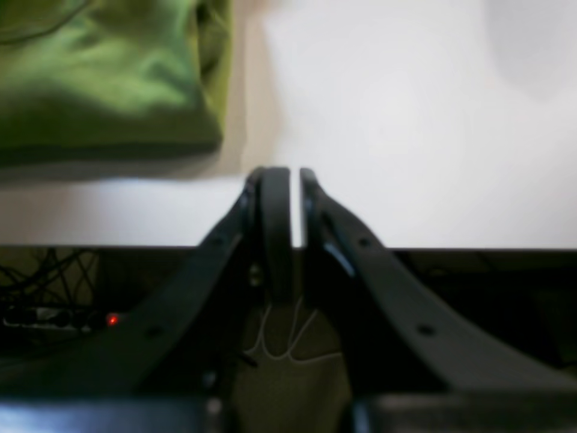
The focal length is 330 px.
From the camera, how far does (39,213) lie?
7.45 inches

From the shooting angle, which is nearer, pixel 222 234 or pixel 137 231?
pixel 222 234

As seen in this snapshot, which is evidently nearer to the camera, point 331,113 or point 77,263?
point 331,113

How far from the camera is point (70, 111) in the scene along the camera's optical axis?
17.7 centimetres

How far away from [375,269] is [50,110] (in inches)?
7.60

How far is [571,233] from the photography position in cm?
18.7

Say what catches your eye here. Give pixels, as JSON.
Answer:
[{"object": "small red light", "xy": [112, 320]}]

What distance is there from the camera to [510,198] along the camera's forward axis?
0.190 m

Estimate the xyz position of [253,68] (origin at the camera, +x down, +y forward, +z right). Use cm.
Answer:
(-9.4, 20.8, -2.2)

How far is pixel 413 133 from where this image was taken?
198 mm

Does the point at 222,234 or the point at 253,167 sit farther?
the point at 253,167

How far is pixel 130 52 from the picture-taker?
0.557 feet

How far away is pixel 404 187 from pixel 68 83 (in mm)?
192

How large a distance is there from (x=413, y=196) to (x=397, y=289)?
136 millimetres

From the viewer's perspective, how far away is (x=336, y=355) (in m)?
0.861

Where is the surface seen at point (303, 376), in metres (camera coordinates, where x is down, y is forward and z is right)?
(0.413, 0.848, 0.039)

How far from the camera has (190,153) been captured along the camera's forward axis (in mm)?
196

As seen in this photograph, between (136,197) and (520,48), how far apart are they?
0.258 m
